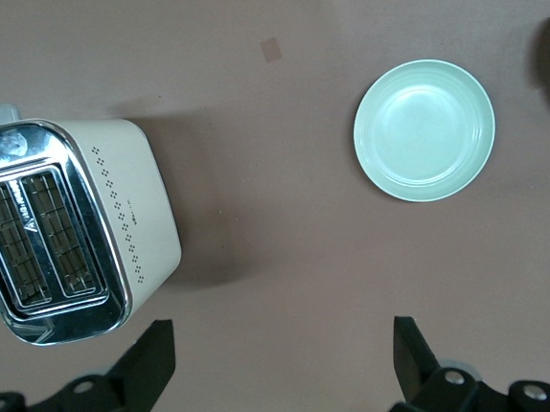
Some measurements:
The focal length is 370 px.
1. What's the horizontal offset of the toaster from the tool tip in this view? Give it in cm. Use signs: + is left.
23.3
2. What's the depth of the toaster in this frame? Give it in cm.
39.5
